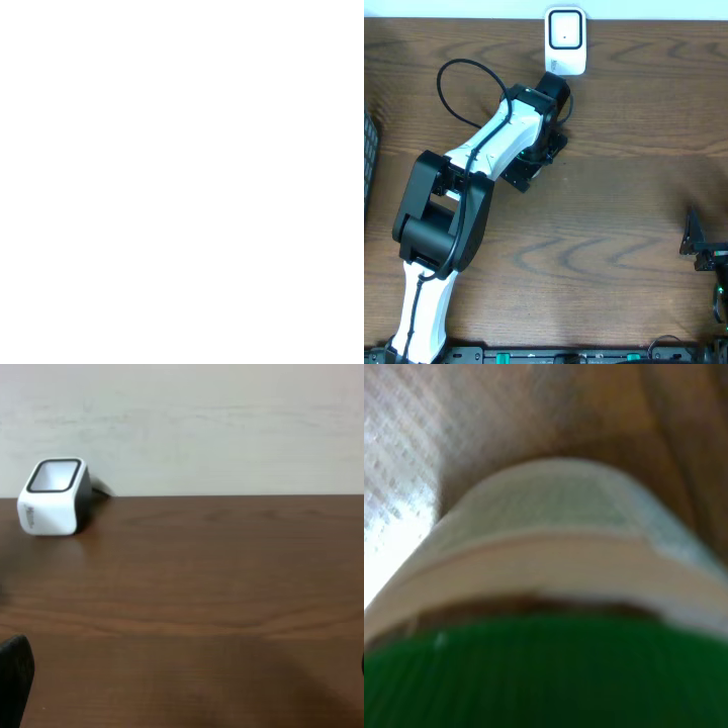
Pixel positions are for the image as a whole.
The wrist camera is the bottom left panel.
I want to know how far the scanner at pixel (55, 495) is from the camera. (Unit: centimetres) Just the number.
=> 46.3
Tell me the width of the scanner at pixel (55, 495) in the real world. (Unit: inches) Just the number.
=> 4.1
